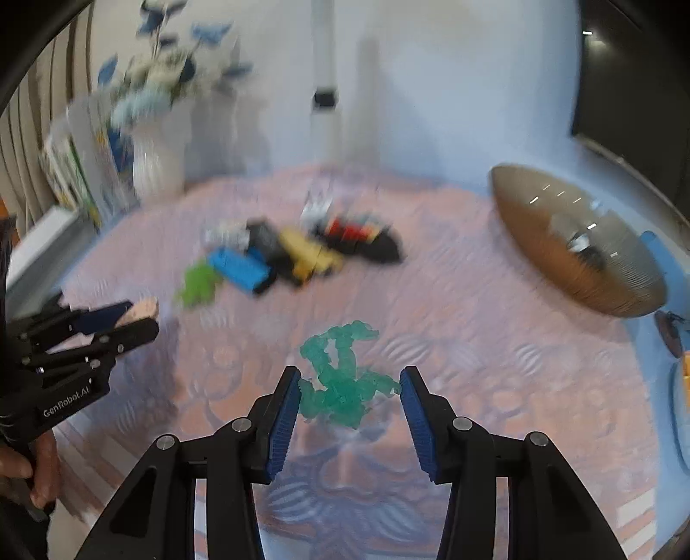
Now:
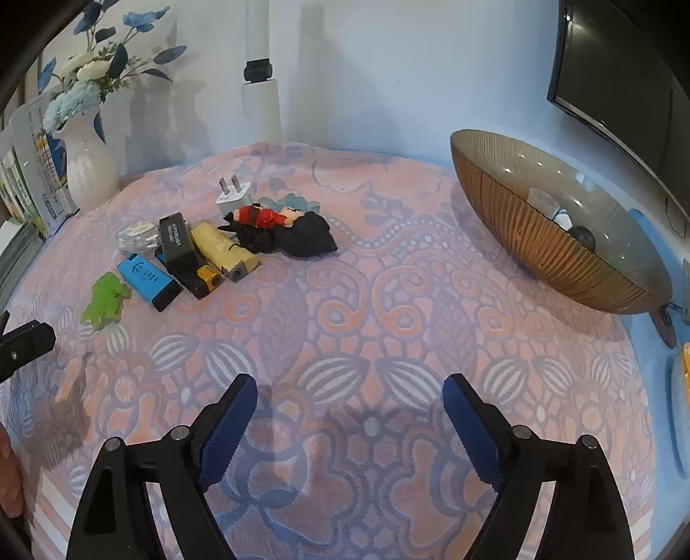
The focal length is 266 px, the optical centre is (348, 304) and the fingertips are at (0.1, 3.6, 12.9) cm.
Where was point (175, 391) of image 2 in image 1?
[279, 358]
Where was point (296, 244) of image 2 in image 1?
[375, 253]
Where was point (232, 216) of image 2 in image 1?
[319, 227]
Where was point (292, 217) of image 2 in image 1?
[373, 233]
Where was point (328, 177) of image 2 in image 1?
[389, 199]
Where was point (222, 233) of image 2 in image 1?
[310, 239]
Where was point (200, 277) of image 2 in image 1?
[296, 272]
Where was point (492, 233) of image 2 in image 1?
[522, 251]
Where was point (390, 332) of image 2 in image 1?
[448, 320]
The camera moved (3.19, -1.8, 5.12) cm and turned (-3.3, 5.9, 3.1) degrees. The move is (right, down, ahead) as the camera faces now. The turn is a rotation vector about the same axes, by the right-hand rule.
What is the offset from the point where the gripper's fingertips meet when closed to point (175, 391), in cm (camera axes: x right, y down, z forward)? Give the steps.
Same point in image 1: (279, 358)
Lens distortion: too large to triangulate
Depth ≈ 11.6 cm
Right of the camera ≈ -9.3 cm
Down from the camera ≈ 4.7 cm
Offset = (right, down, depth) - fingertips = (-9.3, 4.7, 11.6) - (0.1, 3.6, 12.9) = (-9.4, 1.1, -1.3) cm
If I closed now, would that point be between the fingertips? no
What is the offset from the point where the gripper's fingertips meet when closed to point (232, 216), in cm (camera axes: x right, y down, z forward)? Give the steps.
Same point in image 1: (319, 227)
Lens distortion: too large to triangulate
Depth ≈ 17.6 cm
Right of the camera ≈ -8.6 cm
Down from the camera ≈ -6.5 cm
Offset = (right, down, depth) - fingertips = (-8.6, -6.5, 17.6) - (0.1, 3.6, 12.9) = (-8.7, -10.1, 4.7) cm
If I closed now, would that point be between the fingertips? no
